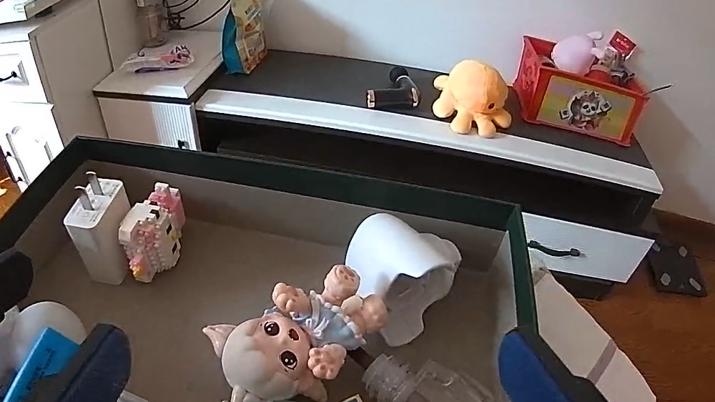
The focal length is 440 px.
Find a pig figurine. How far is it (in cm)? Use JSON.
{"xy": [269, 359], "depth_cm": 17.8}
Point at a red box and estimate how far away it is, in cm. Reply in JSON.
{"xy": [595, 107], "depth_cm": 93.1}
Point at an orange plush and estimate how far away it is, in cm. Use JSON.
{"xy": [472, 94], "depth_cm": 92.9}
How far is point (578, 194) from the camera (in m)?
0.952
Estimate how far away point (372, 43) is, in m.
1.203
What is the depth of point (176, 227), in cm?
24.9
